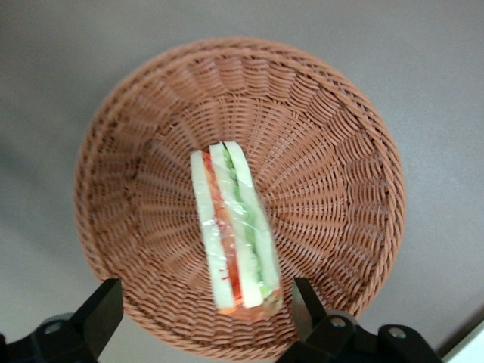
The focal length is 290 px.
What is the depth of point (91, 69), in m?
0.29
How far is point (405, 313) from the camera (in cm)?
31.9
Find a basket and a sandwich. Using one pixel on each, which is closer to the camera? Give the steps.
Basket: pixel (325, 151), depth ≈ 28.0 cm
Sandwich: pixel (233, 228), depth ≈ 21.6 cm
Compare the depths: 21.6 < 28.0
Answer: sandwich
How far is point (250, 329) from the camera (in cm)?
29.6
